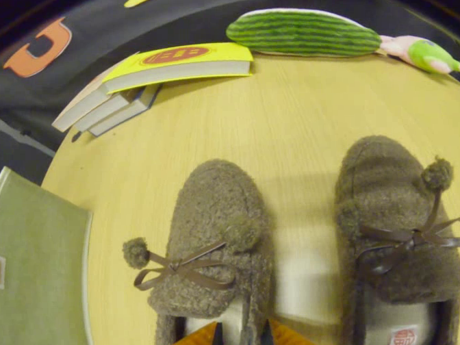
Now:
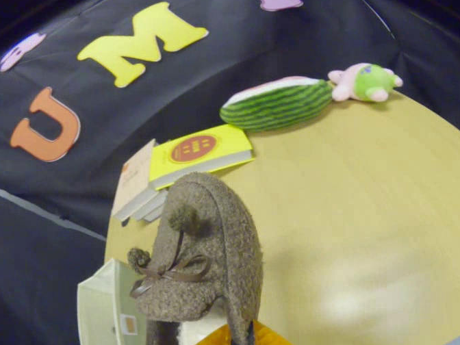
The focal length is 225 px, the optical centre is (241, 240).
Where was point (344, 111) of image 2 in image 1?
[390, 66]
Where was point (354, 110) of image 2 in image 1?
[403, 70]
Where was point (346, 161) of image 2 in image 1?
[384, 106]
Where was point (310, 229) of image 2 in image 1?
[303, 179]
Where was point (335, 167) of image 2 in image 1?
[366, 106]
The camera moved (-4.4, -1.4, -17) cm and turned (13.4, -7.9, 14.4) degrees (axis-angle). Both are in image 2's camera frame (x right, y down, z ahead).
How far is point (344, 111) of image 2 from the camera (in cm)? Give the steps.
In image 1: (390, 66)
Lens distortion: too large to triangulate
Estimated depth ≈ 42.9 cm
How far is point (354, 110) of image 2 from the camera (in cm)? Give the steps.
In image 1: (403, 70)
Lens distortion: too large to triangulate
Estimated depth ≈ 41.4 cm
